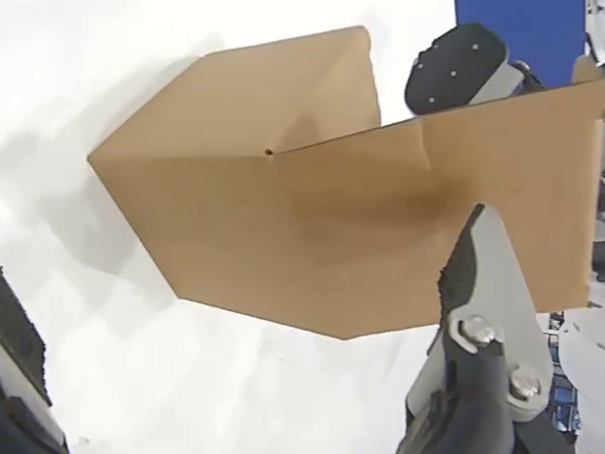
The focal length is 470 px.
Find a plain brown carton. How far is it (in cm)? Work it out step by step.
Pixel: (261, 177)
Opposite edges: (93, 152), (594, 211)
Apparent size = sqrt((594 - 93)^2 + (211 - 152)^2) = 504 px
Real size: about 15.8 cm
Depth = focal length * real size / apparent size = 470 * 15.8 / 504 = 14.7 cm
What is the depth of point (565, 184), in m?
0.123
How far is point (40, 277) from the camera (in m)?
0.155
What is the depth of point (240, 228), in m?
0.155
